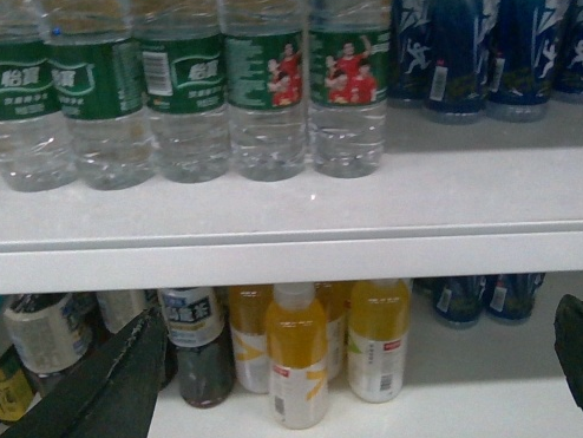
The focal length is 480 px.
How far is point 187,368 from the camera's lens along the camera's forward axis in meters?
0.53

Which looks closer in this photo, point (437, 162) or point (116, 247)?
point (116, 247)

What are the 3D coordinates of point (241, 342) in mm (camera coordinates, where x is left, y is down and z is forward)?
(56, 139, 533)

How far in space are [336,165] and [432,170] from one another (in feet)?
0.28

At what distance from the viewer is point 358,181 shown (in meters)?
0.40

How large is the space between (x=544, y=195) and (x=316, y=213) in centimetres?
18.1

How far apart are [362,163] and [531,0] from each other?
9.69 inches

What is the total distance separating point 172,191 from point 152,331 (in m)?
0.31

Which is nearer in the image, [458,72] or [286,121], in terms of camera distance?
[286,121]

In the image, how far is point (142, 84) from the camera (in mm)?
378

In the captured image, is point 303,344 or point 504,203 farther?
point 303,344

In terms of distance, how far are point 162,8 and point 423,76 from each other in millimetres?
313

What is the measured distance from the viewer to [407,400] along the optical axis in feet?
1.82

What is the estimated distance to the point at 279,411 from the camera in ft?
1.70

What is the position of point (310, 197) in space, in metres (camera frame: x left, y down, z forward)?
(-0.015, -0.016, 0.374)

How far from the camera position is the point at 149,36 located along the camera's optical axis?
0.35 m

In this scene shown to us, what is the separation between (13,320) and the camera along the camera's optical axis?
1.516 feet

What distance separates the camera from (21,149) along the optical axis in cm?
38.1

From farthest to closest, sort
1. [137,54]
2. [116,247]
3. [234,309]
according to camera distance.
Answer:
[234,309] > [137,54] > [116,247]

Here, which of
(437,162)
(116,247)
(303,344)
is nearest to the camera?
(116,247)

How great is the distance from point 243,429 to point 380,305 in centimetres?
21.1

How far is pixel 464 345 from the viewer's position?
0.63 metres

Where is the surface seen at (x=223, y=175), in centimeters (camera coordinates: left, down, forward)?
(5.8, -3.7, 41.2)
